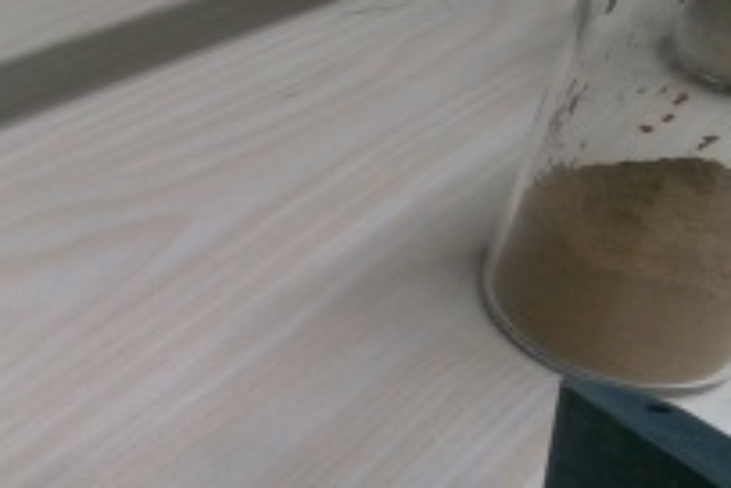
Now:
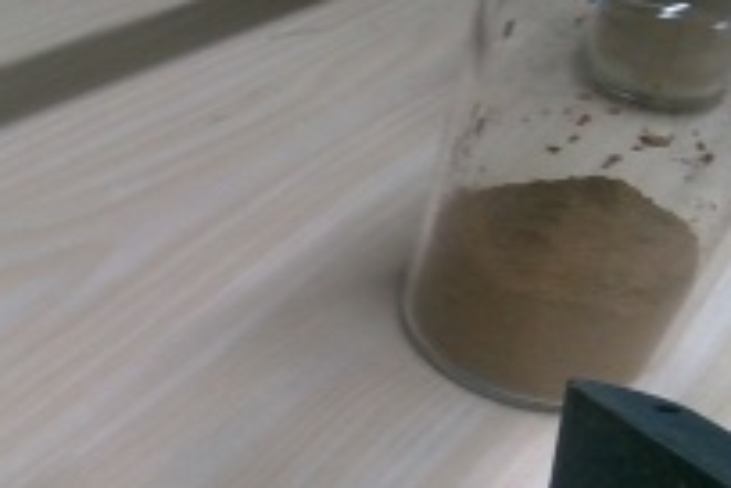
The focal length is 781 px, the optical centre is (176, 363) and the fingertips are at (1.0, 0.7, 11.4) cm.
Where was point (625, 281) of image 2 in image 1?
[723, 263]
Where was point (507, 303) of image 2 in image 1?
[597, 281]
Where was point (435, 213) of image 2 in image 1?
[524, 190]
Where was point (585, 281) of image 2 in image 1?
[681, 261]
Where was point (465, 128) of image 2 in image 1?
[561, 105]
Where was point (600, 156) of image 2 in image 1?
[695, 136]
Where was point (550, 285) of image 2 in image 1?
[643, 264]
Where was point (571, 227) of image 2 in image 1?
[665, 208]
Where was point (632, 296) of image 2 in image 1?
[730, 277]
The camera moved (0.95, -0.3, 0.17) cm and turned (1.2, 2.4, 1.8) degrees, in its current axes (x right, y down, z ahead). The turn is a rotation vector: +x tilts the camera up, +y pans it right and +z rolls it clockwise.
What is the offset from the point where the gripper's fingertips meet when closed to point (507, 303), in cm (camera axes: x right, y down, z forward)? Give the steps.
Same point in image 1: (597, 281)
Lens distortion: small
Without the rotation = (597, 281) rotated by (-1.2, -2.4, -1.8) degrees = (552, 287)
Disparity in x = 552 - 507 = 45 px
Pixels from centre = 552 - 176 = 376 px
Depth = (focal length * move right - pixels from centre * move ahead) / disparity = (781 * 0.95 - 376 * 0.17) / 45 = (741.95 - 63.92) / 45 = 678.03 / 45 = 15.1 cm
Right of the camera = (x - centre x) * depth / focal length = (507 - 176) * 15.1 / 781 = 6.4 cm
Down from the camera = (y - centre y) * depth / focal length = (303 - 363) * 15.1 / 781 = -1.2 cm
From the fingertips = (right, down, depth) - fingertips = (6.4, -1.2, 15.1) - (1.0, 0.7, 11.4) = (5.4, -1.9, 3.7) cm
Would closing now pinch that exact spot? no
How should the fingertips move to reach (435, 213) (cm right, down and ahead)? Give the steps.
Same point in image 1: (524, 190)
Lens distortion: small
Without the rotation = (524, 190) rotated by (-1.2, -2.4, -1.8) degrees = (479, 200)
Disparity in x = 479 - 435 = 44 px
Pixels from centre = 479 - 176 = 303 px
Depth = (focal length * move right - pixels from centre * move ahead) / disparity = (781 * 0.95 - 303 * 0.17) / 44 = (741.95 - 51.51) / 44 = 690.44 / 44 = 15.7 cm
Right of the camera = (x - centre x) * depth / focal length = (435 - 176) * 15.7 / 781 = 5.2 cm
Down from the camera = (y - centre y) * depth / focal length = (213 - 363) * 15.7 / 781 = -3.0 cm
From the fingertips = (right, down, depth) - fingertips = (5.2, -3.0, 15.7) - (1.0, 0.7, 11.4) = (4.2, -3.7, 4.3) cm
Would closing now pinch that exact spot? no
